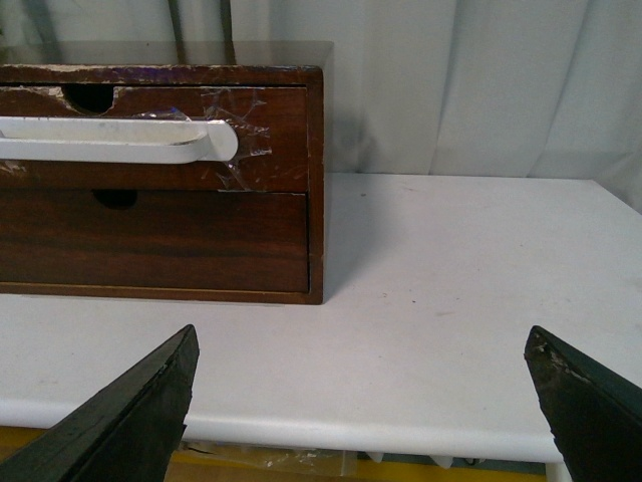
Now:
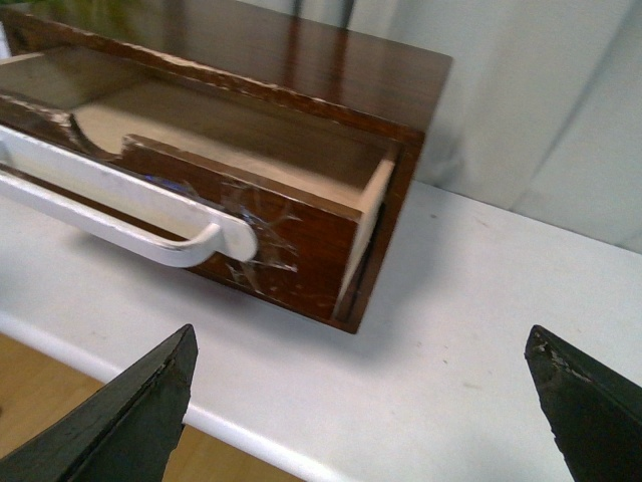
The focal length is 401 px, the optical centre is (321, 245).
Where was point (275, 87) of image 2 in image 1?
[170, 65]
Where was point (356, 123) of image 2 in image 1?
[256, 76]
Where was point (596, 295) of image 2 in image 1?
[525, 216]
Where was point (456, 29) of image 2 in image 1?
[329, 21]
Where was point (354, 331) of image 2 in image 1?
[319, 301]
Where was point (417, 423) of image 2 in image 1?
[406, 358]
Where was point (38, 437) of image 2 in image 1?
on the gripper
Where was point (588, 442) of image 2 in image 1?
on the gripper
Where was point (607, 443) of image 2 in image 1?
on the gripper
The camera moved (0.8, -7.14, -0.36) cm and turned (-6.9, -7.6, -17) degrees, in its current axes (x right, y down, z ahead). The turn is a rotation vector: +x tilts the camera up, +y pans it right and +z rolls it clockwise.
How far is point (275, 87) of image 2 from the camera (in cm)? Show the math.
In image 1: (170, 65)
Lens distortion: small
Corrected for the turn = (170, 65) rotated by (6.9, 7.6, 17) degrees = (287, -20)
Disparity in y = -20 - 87 = -107 px
Pixels from centre = -20 - 245 = -265 px
Depth = (focal length * move down - pixels from centre * move ahead) / disparity = (401 * (-7.14) - (-265) * (-0.36)) / (-107) = (-2863.14 - 95.4) / (-107) = -2958.54 / (-107) = 27.6 cm
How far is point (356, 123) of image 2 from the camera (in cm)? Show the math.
In image 1: (256, 76)
Lens distortion: small
Corrected for the turn = (256, 76) rotated by (6.9, 7.6, 17) degrees = (369, 13)
Disparity in y = 13 - 123 = -110 px
Pixels from centre = 13 - 245 = -232 px
Depth = (focal length * move down - pixels from centre * move ahead) / disparity = (401 * (-7.14) - (-232) * (-0.36)) / (-110) = (-2863.14 - 83.52) / (-110) = -2946.66 / (-110) = 26.8 cm
